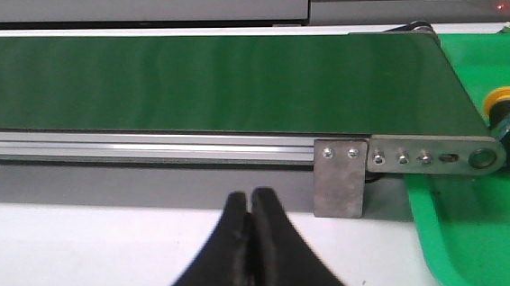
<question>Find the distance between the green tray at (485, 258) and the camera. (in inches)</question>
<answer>11.1 in</answer>
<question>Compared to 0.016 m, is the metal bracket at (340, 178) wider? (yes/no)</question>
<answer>Yes</answer>
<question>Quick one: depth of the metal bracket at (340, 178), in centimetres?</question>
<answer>30.0 cm</answer>
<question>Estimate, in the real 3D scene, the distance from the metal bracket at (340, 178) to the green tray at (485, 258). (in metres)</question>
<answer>0.101 m</answer>
